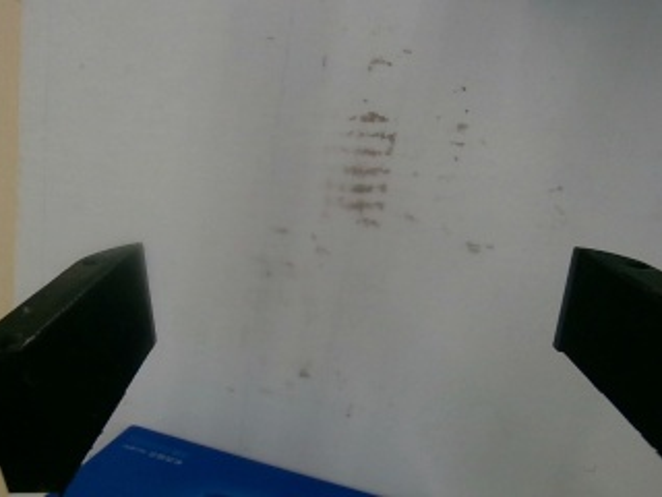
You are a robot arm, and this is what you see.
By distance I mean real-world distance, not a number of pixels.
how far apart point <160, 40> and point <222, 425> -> About 11 inches.
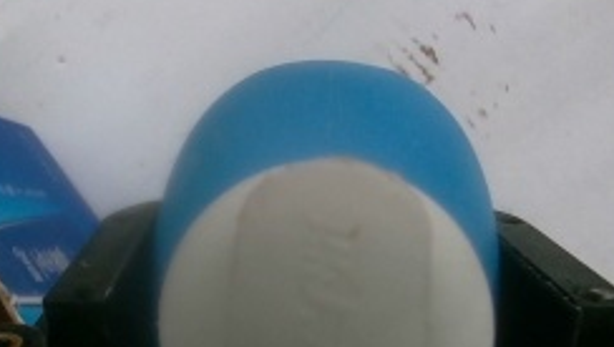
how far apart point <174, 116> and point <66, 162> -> About 4 inches.
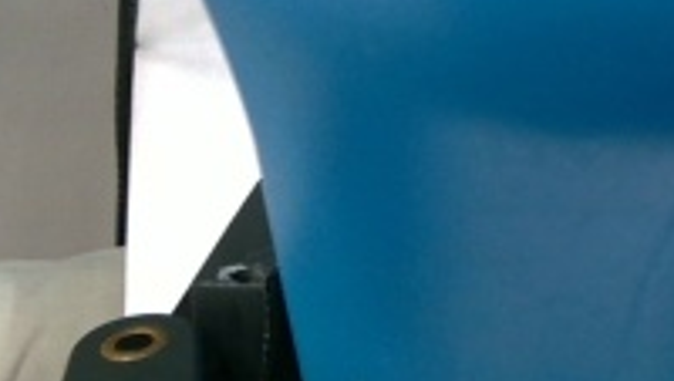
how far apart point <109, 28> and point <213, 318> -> About 61 inches.
